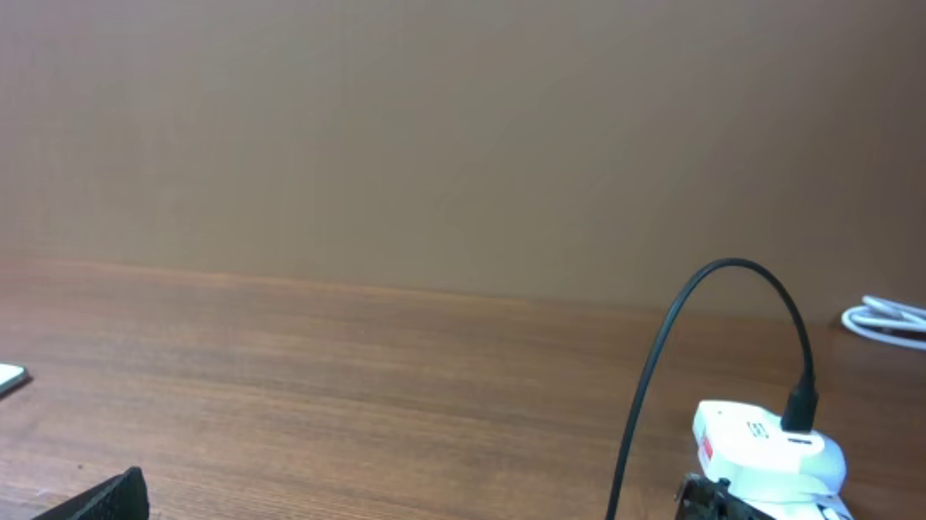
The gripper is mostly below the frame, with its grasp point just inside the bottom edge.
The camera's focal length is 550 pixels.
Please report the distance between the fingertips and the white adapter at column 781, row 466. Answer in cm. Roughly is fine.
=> 29 centimetres
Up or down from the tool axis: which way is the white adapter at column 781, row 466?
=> down
